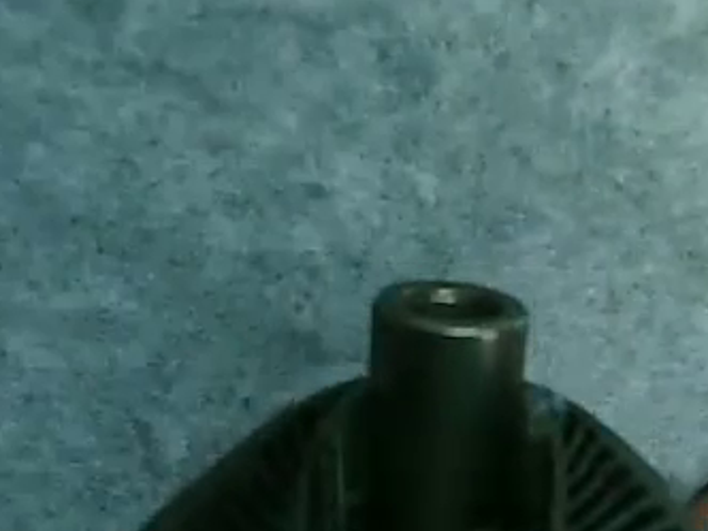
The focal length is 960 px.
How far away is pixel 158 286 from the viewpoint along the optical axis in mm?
190

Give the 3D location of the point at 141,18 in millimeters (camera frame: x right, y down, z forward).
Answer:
(-35, -42, 168)

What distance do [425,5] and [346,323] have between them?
6.3cm

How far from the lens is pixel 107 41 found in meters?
0.17

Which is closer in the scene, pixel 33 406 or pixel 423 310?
pixel 423 310

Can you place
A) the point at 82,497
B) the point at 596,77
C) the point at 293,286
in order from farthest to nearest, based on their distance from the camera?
1. the point at 82,497
2. the point at 293,286
3. the point at 596,77

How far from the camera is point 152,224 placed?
185 millimetres

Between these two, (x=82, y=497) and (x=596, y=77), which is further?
(x=82, y=497)

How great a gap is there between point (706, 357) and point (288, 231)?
0.276 feet

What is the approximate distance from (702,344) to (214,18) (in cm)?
10.8

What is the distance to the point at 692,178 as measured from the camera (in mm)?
166

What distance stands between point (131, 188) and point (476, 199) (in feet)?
0.21

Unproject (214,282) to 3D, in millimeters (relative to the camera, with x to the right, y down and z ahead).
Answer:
(-26, 3, 188)

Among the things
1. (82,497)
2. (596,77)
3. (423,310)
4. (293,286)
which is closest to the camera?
(423,310)

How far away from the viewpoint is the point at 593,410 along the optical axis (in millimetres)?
189

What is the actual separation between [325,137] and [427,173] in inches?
0.76

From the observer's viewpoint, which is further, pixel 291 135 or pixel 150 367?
pixel 150 367

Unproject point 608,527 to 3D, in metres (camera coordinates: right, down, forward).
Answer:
(0.026, 0.027, 0.097)

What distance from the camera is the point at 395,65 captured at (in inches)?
6.51

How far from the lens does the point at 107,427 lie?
0.21 metres

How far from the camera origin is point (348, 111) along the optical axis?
0.17 metres

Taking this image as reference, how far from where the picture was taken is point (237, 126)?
174 millimetres

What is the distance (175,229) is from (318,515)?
89 millimetres
